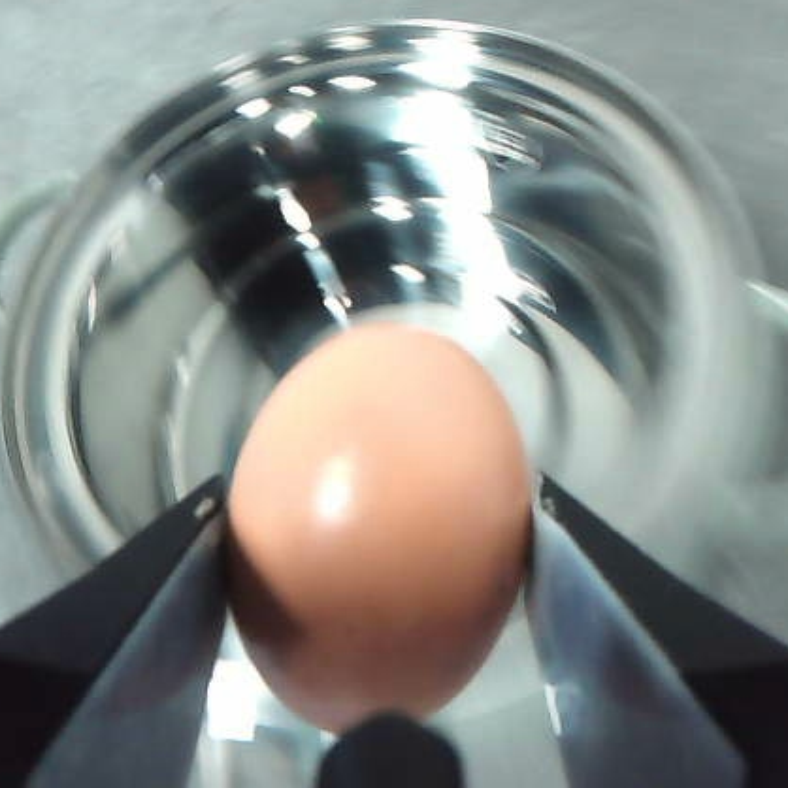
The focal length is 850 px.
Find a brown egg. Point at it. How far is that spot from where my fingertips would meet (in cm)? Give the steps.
Where the fingertips would meet: pixel (376, 496), depth ≈ 13.4 cm
Brown egg: pixel (381, 494), depth ≈ 10.2 cm
Ahead = object depth − fingertip depth = 10.2 − 13.4 = -3.2 cm
Right of the fingertips ≈ 0.1 cm
Down from the fingertips ≈ -0.6 cm
Straight-line distance = √(ahead² + right² + down²) = √((-3.2)² + 0.1² + (-0.6)²) = 3.3 cm
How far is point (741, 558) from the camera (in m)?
0.34
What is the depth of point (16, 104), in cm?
55.5
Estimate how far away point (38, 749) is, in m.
0.07
